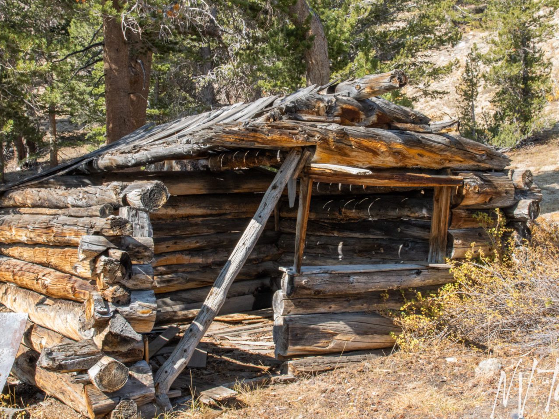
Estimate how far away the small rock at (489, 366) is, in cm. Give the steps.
Edge pixels: (475, 372), (501, 363)
True size ≈ 27.3 cm
Size in pixels = √((501 - 475)² + (372 - 363)²) = 28 px
Focal length ≈ 530 px
Depth = focal length · true size / size in pixels = 530 · 27.3 / 28 = 516.8 cm
